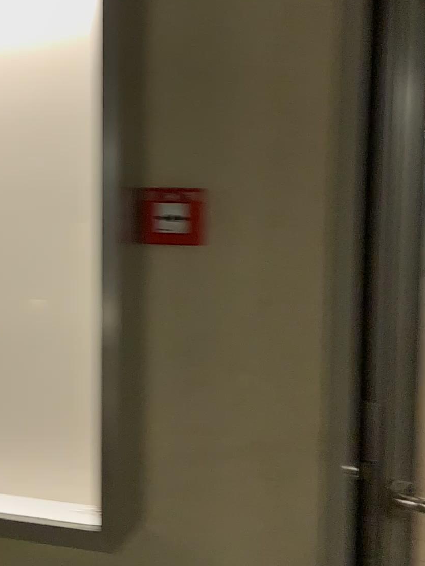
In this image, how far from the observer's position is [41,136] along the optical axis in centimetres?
197

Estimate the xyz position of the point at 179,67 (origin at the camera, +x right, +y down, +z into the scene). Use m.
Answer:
(-0.08, -0.50, 1.89)

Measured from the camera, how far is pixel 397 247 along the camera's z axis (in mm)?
1402

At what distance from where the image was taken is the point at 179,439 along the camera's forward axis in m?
2.00

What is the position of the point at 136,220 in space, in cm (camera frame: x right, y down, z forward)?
(-17, -14, 187)

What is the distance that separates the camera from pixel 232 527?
6.54 feet

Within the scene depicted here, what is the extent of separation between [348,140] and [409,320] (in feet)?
1.74

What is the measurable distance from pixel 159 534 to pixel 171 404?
0.33 metres

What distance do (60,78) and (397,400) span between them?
1.10 meters

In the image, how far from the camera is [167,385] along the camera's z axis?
6.55 feet

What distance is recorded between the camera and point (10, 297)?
2049 mm

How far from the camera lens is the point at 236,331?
1932 mm

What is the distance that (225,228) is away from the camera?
1904 millimetres

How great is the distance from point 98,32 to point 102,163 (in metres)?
0.30

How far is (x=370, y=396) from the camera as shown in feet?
5.22

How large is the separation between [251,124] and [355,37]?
296 millimetres

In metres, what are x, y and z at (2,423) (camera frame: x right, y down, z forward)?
(-0.54, 0.36, 2.10)
